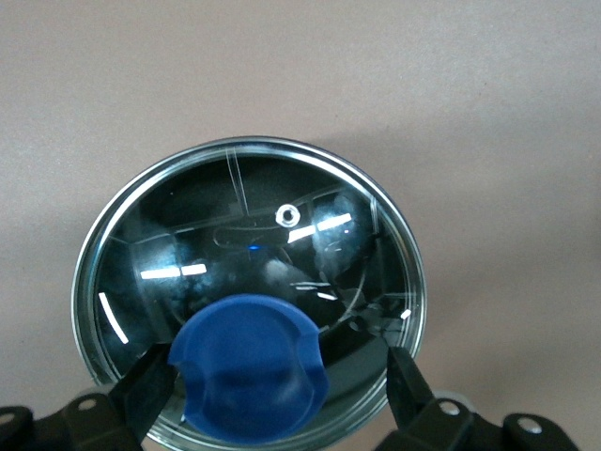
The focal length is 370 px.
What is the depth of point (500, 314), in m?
0.288
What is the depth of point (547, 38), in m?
0.247
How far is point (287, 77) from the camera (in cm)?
23.8
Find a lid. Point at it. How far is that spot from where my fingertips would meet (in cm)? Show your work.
Where the fingertips would meet: at (280, 367), depth: about 16.4 cm
Lid: at (274, 220), depth: about 17.7 cm
Forward = object depth - fingertip depth = 17.7 - 16.4 = 1.3 cm
Right of the fingertips: about -0.4 cm
Down from the fingertips: about -6.7 cm
Total distance = sqrt(forward^2 + right^2 + down^2) = sqrt(1.3^2 + (-0.4)^2 + (-6.7)^2) = 6.8 cm
